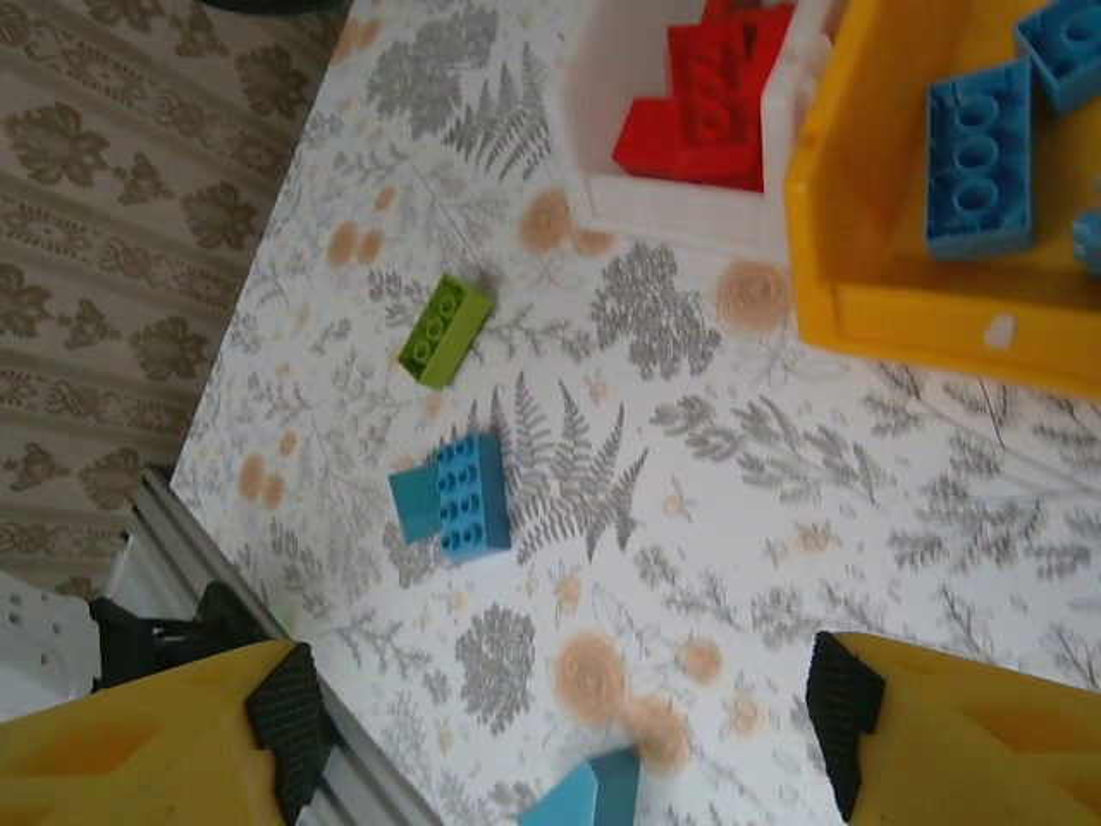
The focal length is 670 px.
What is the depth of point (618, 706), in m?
0.299
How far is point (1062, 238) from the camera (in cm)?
22.8
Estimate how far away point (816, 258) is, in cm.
22.7
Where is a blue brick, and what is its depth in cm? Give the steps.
Position in the image: (976, 112)
Endpoints: (978, 73), (978, 257)
Apparent span = 257 − 73 = 184 px
Physical span ≈ 6.5 cm
Distance = focal length × physical span / apparent span = 670 × 6.5 / 184 = 23.7 cm
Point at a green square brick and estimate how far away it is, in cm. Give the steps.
Position in the image: (456, 310)
Endpoints: (417, 379), (469, 288)
Apparent span = √((469 − 417)² + (379 − 288)²) = 105 px
Physical span ≈ 6.3 cm
Distance = focal length × physical span / apparent span = 670 × 6.3 / 105 = 40.2 cm
